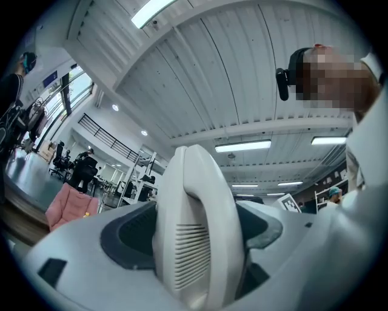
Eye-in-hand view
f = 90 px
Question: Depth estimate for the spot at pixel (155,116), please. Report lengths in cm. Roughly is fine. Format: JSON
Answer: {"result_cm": 206}

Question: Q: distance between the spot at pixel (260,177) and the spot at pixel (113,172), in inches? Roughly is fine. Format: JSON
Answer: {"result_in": 381}

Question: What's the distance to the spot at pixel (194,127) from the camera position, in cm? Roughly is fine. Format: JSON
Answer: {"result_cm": 216}

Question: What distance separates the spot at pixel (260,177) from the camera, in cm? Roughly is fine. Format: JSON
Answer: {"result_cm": 372}

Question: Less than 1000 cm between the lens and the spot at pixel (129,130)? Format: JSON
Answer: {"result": true}

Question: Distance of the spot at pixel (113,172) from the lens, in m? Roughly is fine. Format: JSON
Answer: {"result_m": 5.70}

